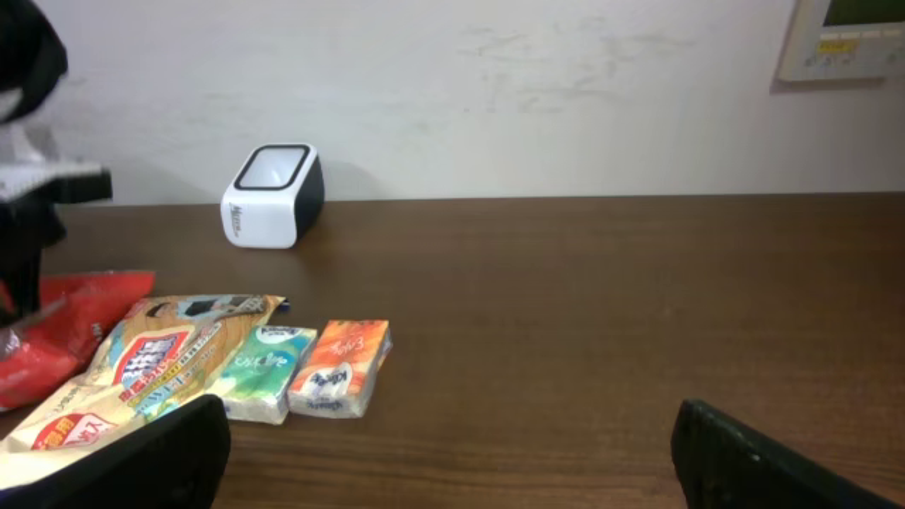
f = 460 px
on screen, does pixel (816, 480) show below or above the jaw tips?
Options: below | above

below

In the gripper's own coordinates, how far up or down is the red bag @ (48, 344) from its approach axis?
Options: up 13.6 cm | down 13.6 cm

down 13.6 cm

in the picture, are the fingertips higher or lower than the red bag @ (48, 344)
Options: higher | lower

lower

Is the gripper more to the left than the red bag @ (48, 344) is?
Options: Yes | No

No

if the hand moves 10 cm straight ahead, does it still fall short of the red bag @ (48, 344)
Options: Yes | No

Yes

